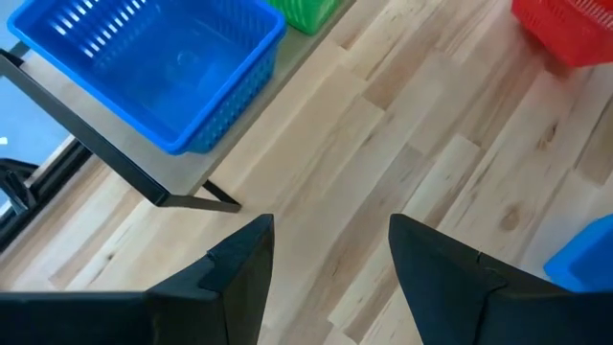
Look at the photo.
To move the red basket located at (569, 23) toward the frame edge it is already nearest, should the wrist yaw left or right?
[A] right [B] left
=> B
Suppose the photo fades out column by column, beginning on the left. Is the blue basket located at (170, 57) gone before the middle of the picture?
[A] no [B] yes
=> B
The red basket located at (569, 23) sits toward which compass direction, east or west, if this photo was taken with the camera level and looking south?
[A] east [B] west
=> B
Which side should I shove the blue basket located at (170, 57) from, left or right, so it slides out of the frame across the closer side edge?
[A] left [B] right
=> B
